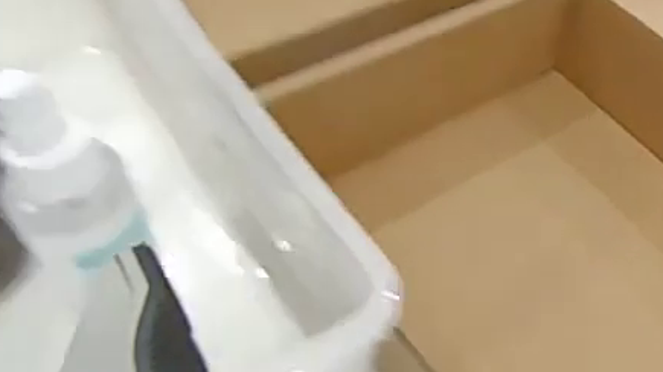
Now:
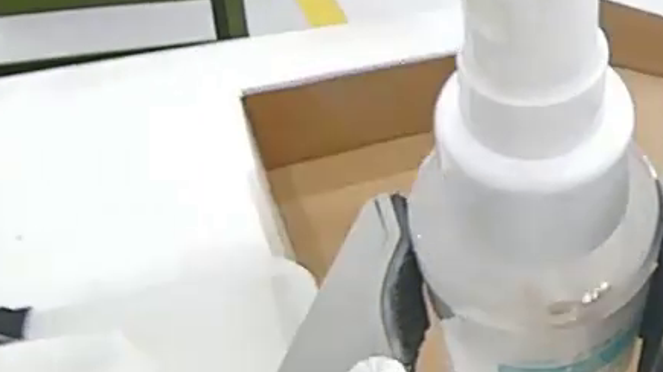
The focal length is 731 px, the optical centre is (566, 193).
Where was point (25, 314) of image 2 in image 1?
out of view
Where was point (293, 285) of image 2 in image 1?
out of view
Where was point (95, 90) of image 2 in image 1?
out of view
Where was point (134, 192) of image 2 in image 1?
out of view
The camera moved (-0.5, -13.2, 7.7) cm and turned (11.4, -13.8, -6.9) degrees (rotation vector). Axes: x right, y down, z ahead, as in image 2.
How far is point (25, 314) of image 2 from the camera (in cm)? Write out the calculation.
Match in image 1: out of view, so can't triangulate
Depth by eye ≈ 29.6 cm
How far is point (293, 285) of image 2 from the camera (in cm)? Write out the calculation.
Match in image 1: out of view, so can't triangulate
Depth by eye ≈ 33.5 cm
